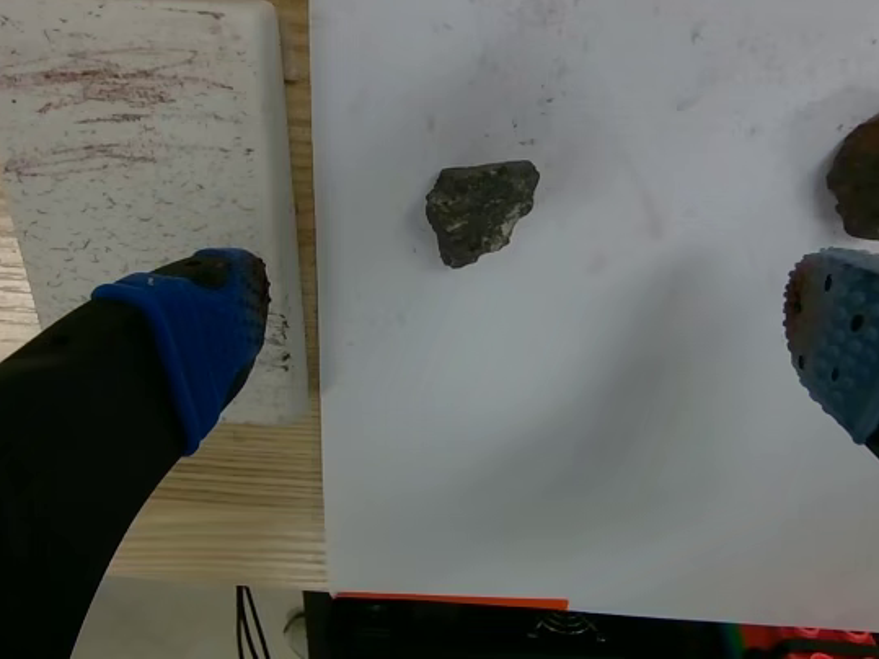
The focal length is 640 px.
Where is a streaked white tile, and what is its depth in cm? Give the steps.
Position in the image: (111, 170)
Endpoints: (13, 217), (292, 193)
Span in pixels = √((292 - 13)² + (217 - 193)²) = 280 px
Actual span ≈ 6.1 cm
Distance from the camera = focal length · actual span / span in pixels = 640 · 6.1 / 280 = 13.9 cm
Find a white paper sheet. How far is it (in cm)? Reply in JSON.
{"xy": [599, 447], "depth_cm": 17.7}
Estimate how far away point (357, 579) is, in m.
0.203
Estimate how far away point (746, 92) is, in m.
0.135
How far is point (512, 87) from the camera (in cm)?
13.6
